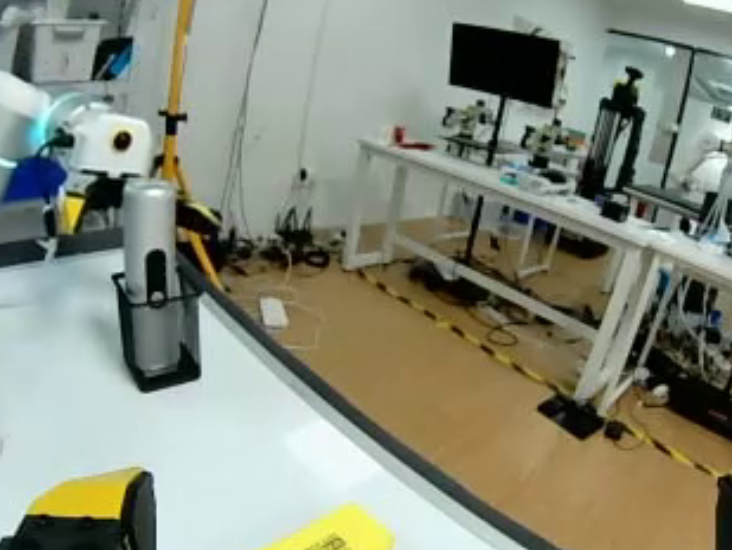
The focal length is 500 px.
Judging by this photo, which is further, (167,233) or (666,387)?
(666,387)

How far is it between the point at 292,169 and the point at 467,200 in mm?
1823

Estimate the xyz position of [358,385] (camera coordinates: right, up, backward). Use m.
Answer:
(-0.032, -0.418, -1.873)

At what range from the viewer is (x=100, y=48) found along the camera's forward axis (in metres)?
1.614

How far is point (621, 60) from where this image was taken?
5.051 metres

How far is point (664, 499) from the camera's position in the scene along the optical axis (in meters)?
1.360

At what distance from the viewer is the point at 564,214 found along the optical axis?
1757mm

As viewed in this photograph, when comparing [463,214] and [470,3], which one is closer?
[470,3]

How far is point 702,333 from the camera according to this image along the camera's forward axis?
229.2 cm

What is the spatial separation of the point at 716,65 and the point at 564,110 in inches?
76.81

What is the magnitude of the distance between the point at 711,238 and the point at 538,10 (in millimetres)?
3445

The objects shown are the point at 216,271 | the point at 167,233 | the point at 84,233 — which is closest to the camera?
the point at 167,233

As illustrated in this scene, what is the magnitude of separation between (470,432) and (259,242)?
1.745 m

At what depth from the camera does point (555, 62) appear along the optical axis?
6.992 feet

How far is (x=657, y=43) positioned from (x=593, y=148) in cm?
239.6

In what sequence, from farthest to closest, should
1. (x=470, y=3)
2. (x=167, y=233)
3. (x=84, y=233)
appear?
(x=470, y=3) → (x=84, y=233) → (x=167, y=233)

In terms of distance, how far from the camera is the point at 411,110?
11.502 ft

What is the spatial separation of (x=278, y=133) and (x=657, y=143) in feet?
14.628

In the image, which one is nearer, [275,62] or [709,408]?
[709,408]

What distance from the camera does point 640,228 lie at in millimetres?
1716

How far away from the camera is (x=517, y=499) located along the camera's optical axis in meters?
1.381

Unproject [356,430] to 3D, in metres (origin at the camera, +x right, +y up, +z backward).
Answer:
(-0.011, -0.146, -0.456)

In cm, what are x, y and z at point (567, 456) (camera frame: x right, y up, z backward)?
(69.2, -64.7, -157.4)
